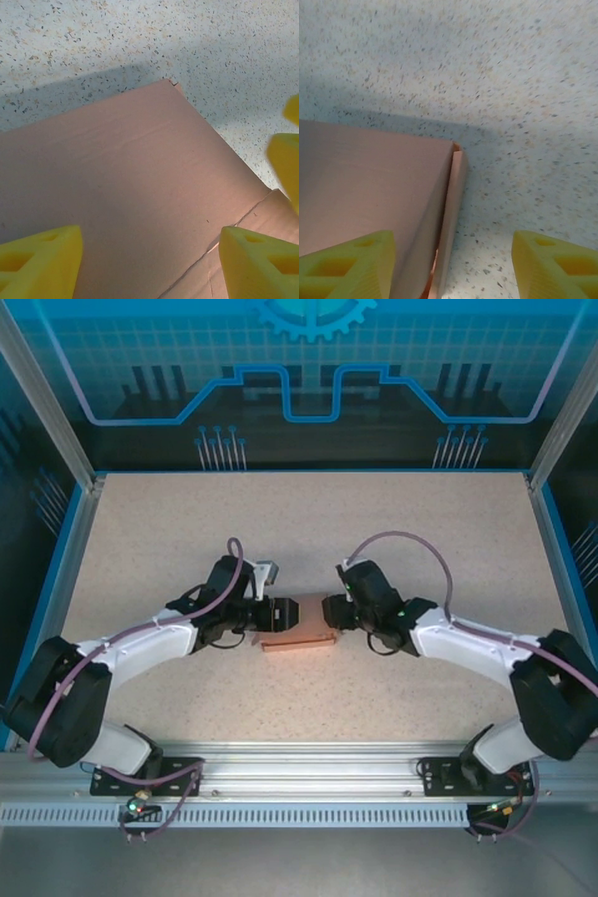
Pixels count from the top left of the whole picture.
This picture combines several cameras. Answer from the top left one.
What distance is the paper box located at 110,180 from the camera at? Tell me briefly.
Roughly 0.12 m from the viewpoint.
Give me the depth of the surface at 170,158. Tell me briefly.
That's 0.14 m.
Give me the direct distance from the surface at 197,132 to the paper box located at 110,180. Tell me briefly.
Around 0.07 m.
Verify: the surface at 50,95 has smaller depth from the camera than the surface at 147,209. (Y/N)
N
